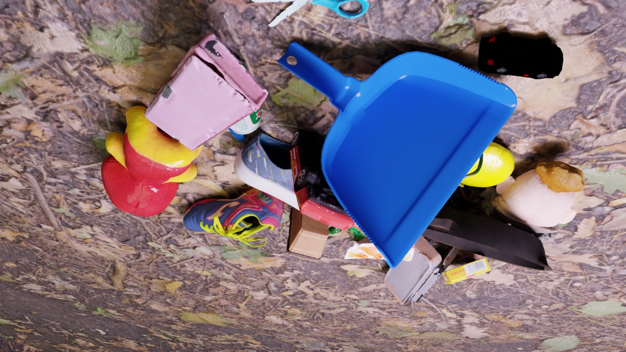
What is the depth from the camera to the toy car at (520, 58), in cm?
49.7
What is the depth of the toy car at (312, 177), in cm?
60.4
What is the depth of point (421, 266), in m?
0.89
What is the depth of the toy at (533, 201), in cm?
67.2
